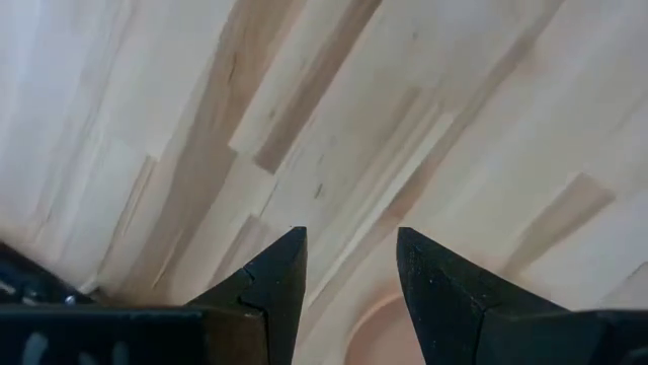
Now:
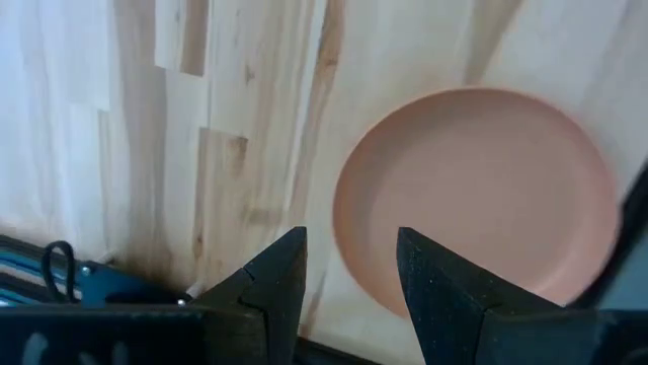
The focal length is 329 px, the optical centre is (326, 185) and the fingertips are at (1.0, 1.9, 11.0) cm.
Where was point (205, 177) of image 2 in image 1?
[235, 255]
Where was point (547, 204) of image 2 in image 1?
out of view
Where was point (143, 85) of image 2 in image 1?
[206, 158]
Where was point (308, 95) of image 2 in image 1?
[366, 230]
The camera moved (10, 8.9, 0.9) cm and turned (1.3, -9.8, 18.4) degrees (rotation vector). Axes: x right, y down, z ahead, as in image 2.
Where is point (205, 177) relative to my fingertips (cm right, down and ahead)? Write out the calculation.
In image 1: (235, 255)
Lens distortion: small
Corrected for the turn = (235, 255) rotated by (-1.3, 9.8, -18.4) degrees = (319, 277)
Disparity in x = 319 - 205 = 114 px
Pixels from centre = 319 - 326 = -7 px
Depth = (focal length * move right - pixels from centre * move ahead) / disparity = (329 * 10 - (-7) * 0.9) / 114 = (3290 - (-6.3)) / 114 = 3296.3 / 114 = 28.9 cm
Right of the camera = (x - centre x) * depth / focal length = (205 - 326) * 28.9 / 329 = -10.6 cm
Down from the camera = (y - centre y) * depth / focal length = (177 - 185) * 28.9 / 329 = -0.7 cm
From the fingertips = (right, down, depth) - fingertips = (-10.6, -0.7, 28.9) - (1.0, 1.9, 11.0) = (-11.6, -2.6, 17.9) cm
Between the fingers? no
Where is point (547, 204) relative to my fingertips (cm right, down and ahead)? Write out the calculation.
In image 1: out of view, so can't triangulate
Estimated depth: about 22.9 cm
Right of the camera: about 15.6 cm
Down from the camera: about 1.3 cm
From the fingertips = (right, down, depth) - fingertips = (15.6, 1.3, 22.9) - (1.0, 1.9, 11.0) = (14.6, -0.6, 11.9) cm
Between the fingers? no
